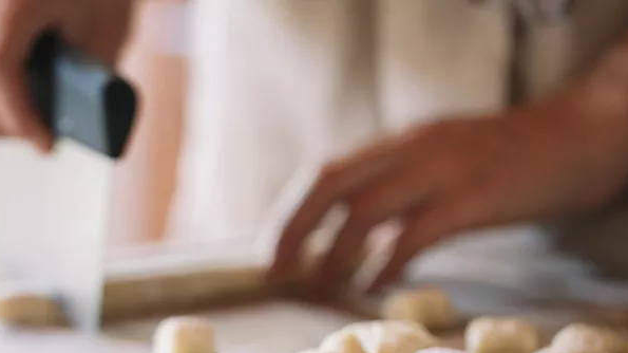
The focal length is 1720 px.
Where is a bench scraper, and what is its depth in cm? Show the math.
Location: (60, 182)
Endpoints: (69, 321), (77, 51)
Size in the image = √((77 − 69)² + (321 − 51)²) = 270 px
True size ≈ 11.1 cm
Depth = focal length × true size ÷ size in the image = 1720 × 11.1 ÷ 270 = 70.7 cm
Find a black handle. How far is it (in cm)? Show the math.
Location: (80, 96)
Endpoints: (33, 49), (126, 142)
Size in the image = √((126 − 33)² + (142 − 49)²) = 132 px
True size ≈ 5.1 cm
Depth = focal length × true size ÷ size in the image = 1720 × 5.1 ÷ 132 = 66.5 cm
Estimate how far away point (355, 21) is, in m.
0.827
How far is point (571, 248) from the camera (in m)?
0.817
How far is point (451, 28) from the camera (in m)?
0.794
